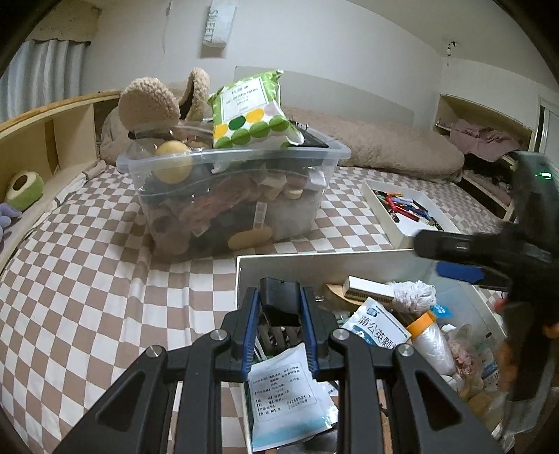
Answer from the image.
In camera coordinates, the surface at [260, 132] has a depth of 246 mm.
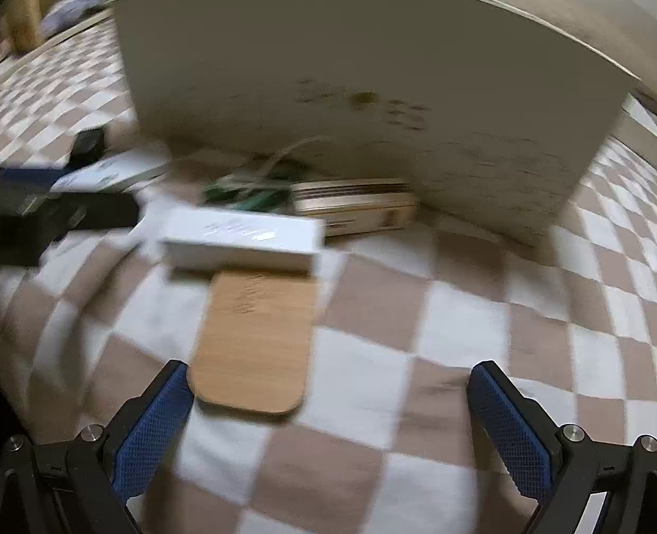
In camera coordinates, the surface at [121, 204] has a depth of 113 mm.
